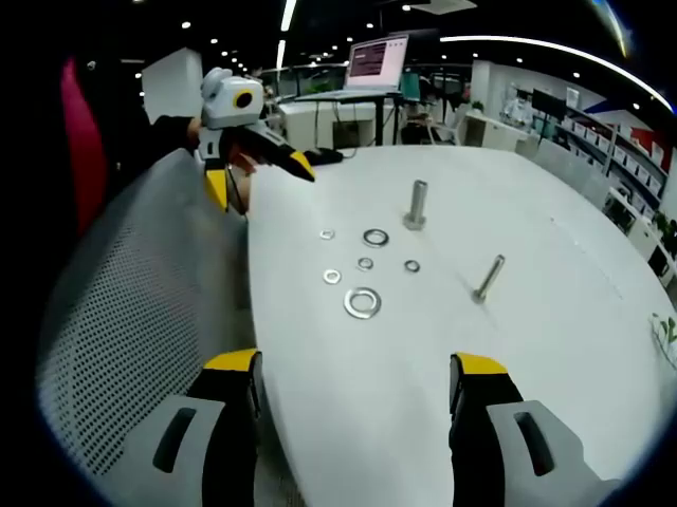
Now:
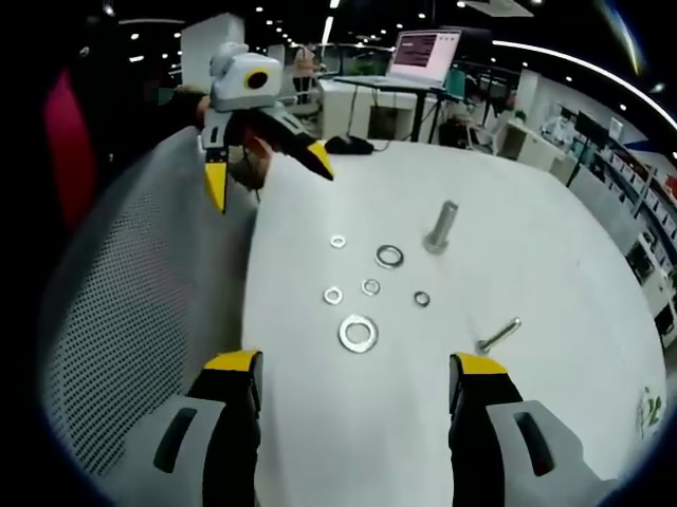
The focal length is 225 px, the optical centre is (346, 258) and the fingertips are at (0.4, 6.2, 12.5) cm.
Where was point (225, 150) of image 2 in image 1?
[222, 160]
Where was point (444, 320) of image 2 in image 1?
[436, 282]
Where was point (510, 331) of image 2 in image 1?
[497, 268]
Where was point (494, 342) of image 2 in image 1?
[487, 285]
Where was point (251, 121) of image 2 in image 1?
[237, 138]
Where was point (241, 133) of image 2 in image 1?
[228, 150]
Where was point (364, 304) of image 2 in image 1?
[361, 278]
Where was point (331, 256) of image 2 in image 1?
[322, 246]
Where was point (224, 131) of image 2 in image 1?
[218, 145]
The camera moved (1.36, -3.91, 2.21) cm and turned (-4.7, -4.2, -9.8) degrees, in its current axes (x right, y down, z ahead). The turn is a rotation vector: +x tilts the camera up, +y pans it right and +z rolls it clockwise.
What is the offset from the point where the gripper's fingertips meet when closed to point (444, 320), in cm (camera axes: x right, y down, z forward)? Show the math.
In image 1: (436, 282)
Lens distortion: too large to triangulate
Depth by eye ≈ 20.5 cm
Right of the camera ≈ 9.8 cm
Down from the camera ≈ 6.3 cm
From the fingertips = (right, down, depth) − fingertips = (9.8, 6.3, 20.5) − (0.4, 6.2, 12.5) = (9.4, 0.1, 8.0) cm
Between the fingers? no
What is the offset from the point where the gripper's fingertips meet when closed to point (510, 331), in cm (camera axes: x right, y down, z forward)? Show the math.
In image 1: (497, 268)
Lens distortion: too large to triangulate
Depth by eye ≈ 14.3 cm
Right of the camera ≈ 13.6 cm
Down from the camera ≈ 6.1 cm
From the fingertips = (right, down, depth) − fingertips = (13.6, 6.1, 14.3) − (0.4, 6.2, 12.5) = (13.2, -0.1, 1.8) cm
Between the fingers? no
